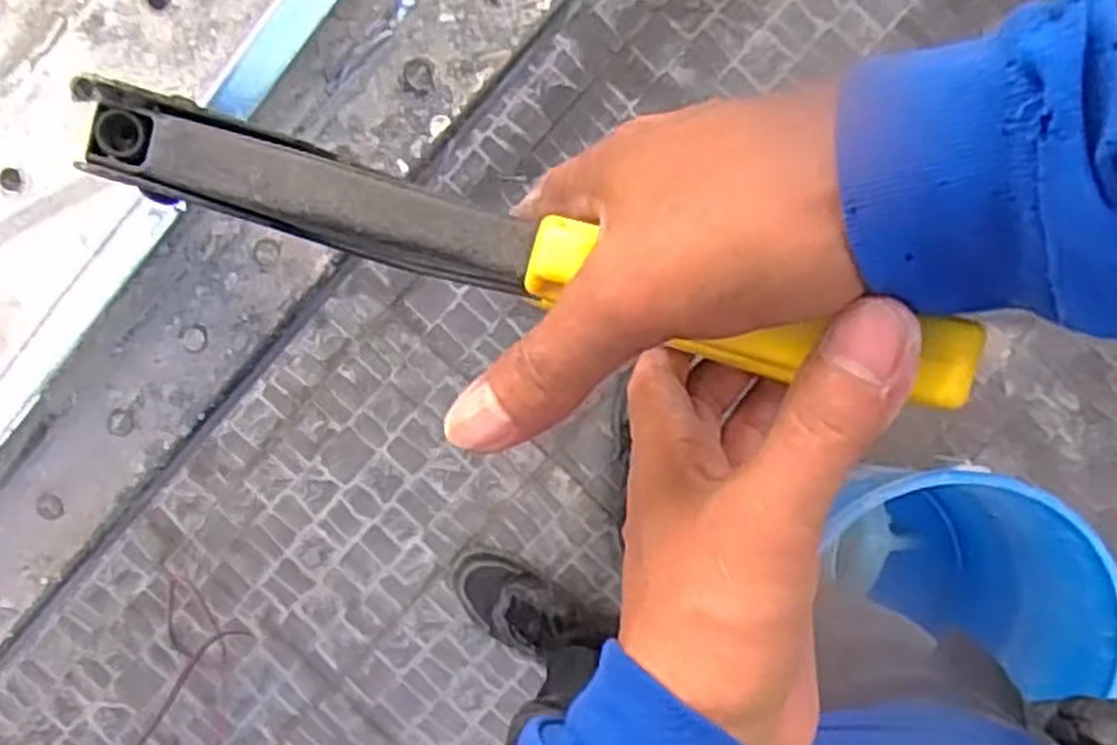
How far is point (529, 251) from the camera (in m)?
0.219
